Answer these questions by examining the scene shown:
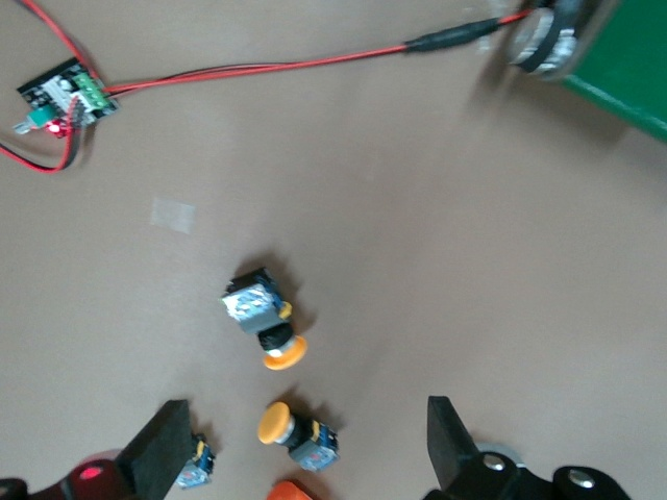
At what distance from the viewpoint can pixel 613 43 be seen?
19.6 cm

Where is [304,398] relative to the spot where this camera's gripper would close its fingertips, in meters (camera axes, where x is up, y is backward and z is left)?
(-0.077, -0.226, 0.021)

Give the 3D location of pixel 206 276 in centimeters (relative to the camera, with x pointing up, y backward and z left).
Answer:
(-1.8, -32.6, 10.5)

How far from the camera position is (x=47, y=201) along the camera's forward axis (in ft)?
0.955

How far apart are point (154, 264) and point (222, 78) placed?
0.499ft

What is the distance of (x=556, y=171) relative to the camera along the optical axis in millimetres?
296

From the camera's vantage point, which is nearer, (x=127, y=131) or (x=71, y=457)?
(x=127, y=131)

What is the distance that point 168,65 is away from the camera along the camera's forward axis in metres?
0.254

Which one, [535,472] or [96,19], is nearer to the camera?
[96,19]

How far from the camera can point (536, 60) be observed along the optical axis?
20.2cm

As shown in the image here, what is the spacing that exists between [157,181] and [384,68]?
175 millimetres

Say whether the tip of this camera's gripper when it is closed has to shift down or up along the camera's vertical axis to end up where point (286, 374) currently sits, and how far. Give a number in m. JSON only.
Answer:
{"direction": "down", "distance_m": 0.050}

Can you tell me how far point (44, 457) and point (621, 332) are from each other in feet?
1.900

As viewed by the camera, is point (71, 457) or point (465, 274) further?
point (71, 457)

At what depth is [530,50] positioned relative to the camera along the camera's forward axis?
0.651 ft

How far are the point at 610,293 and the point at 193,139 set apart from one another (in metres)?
0.360

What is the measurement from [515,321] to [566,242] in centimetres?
8.1

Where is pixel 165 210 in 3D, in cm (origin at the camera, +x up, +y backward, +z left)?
(3.2, -29.9, 12.7)

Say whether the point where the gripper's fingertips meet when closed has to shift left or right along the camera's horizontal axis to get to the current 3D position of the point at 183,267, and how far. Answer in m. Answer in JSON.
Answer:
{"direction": "left", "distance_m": 0.111}

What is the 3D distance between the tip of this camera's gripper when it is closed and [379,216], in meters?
0.175

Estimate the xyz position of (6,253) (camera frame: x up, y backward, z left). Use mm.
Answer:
(1, -309, 254)

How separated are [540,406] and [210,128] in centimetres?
40.0

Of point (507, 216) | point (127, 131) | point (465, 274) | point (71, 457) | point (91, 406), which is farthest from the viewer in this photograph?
point (71, 457)

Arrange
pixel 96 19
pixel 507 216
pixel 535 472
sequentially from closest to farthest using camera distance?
1. pixel 96 19
2. pixel 507 216
3. pixel 535 472

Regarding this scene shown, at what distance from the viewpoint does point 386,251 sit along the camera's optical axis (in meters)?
0.321

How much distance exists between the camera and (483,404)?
0.401 m

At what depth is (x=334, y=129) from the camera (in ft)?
0.909
